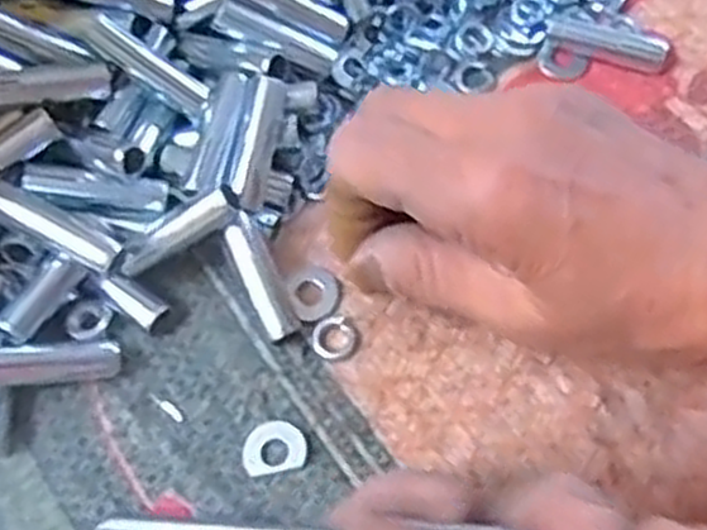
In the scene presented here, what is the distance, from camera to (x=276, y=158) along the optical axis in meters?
0.331

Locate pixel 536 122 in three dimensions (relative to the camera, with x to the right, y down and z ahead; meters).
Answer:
(0.048, -0.038, 0.264)

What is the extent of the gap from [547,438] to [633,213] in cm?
7.8

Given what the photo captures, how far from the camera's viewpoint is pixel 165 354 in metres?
0.314

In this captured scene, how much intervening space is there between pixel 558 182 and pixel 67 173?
15.0 centimetres

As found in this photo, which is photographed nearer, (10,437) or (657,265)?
(657,265)

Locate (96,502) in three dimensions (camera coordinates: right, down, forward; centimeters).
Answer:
(-7.3, 6.7, 29.4)

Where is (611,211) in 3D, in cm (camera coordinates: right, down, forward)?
(6.6, -1.3, 25.5)

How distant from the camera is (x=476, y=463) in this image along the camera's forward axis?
0.296m

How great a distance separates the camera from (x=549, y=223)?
0.826ft

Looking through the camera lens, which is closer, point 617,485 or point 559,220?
point 559,220

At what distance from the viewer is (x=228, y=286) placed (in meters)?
0.323

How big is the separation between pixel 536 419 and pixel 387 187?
0.088 m

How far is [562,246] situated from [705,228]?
0.040 metres

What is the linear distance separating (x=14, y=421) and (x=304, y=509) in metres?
0.089

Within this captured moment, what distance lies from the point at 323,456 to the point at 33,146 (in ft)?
0.417

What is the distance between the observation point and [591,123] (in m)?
0.271

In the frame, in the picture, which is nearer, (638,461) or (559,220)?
(559,220)

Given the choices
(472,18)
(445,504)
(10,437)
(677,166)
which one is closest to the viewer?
(445,504)

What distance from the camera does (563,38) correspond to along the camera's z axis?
35.8 centimetres

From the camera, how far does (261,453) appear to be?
298 millimetres

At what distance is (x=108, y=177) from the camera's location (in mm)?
313

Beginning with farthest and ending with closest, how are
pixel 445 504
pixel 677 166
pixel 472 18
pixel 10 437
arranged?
pixel 472 18, pixel 10 437, pixel 677 166, pixel 445 504
